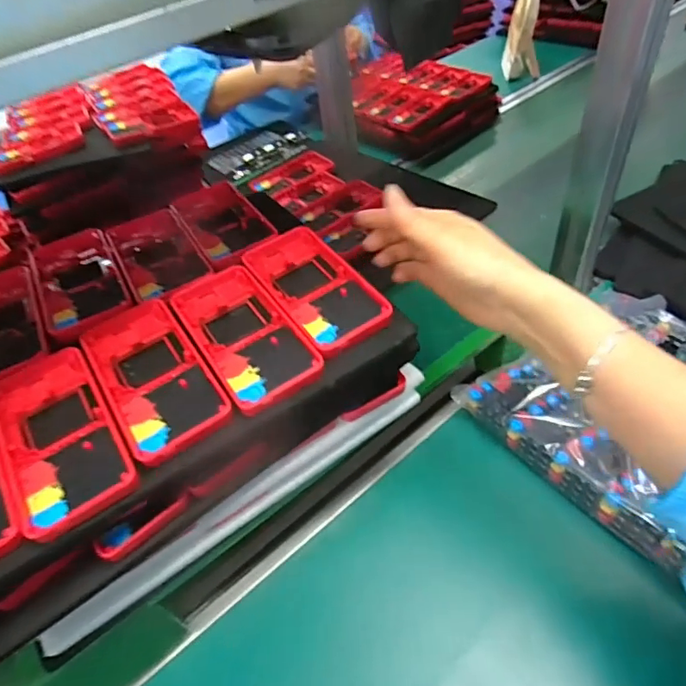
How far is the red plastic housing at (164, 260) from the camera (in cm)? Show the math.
Edges: (142, 216), (176, 289)
Physical size ≈ 6.7 cm
Apparent size = √((176 - 142)² + (289 - 216)²) = 81 px
Focal length ≈ 500 px
Depth = focal length · physical size / apparent size = 500 · 6.7 / 81 = 41.4 cm
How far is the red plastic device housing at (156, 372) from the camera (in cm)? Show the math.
Edges: (118, 313), (191, 444)
Physical size ≈ 10.1 cm
Apparent size = √((191 - 118)² + (444 - 313)²) = 150 px
Depth = focal length · physical size / apparent size = 500 · 10.1 / 150 = 33.7 cm
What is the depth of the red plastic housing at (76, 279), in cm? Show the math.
Edges: (39, 246), (76, 340)
Physical size ≈ 8.3 cm
Apparent size = √((76 - 39)² + (340 - 246)²) = 101 px
Depth = focal length · physical size / apparent size = 500 · 8.3 / 101 = 41.1 cm
